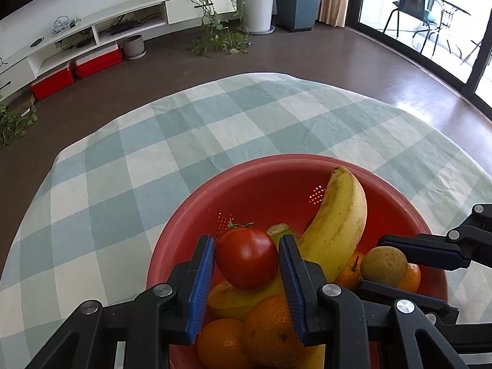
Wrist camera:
Compare the depth of the red bowl and the red tomato. Which is farther? Answer: The red bowl.
How wide is the red tomato where the fingers would close on it? I need it in metres. Answer: 0.028 m.
